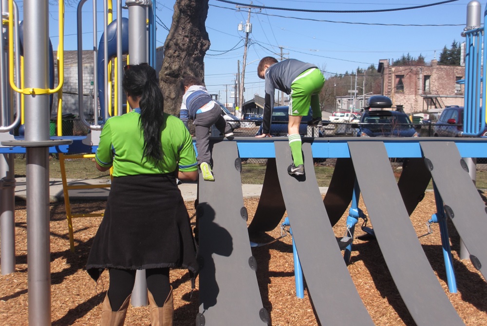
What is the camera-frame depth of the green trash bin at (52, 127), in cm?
884.0
